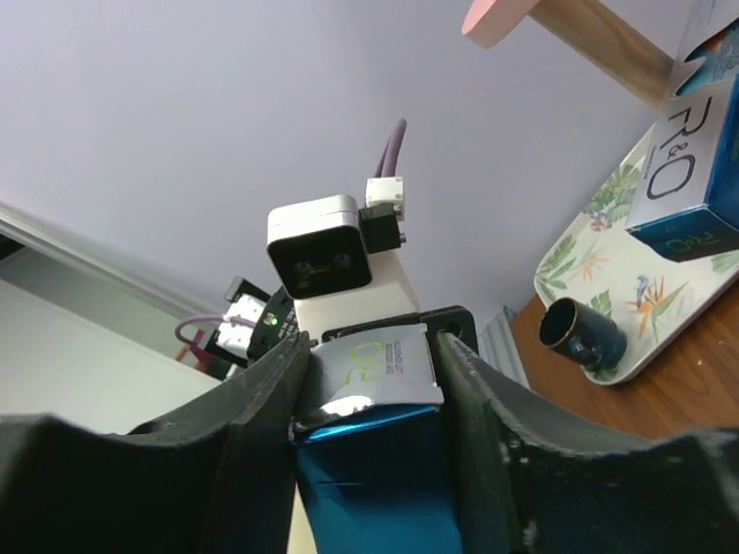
Would pulling the dark cup to the right bring it closer to the centre of the photo? Answer in JSON.

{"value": "no"}

If you stood behind the camera looking the way it points, which hand would be on the side of the dark cup: left or right? Answer in JSON.

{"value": "right"}

If this photo were rotated 90 degrees counterclockwise, would the blue-and-silver cardboard toothpaste box near x=684, y=214 end up nearer the bottom or top? Answer in JSON.

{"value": "top"}

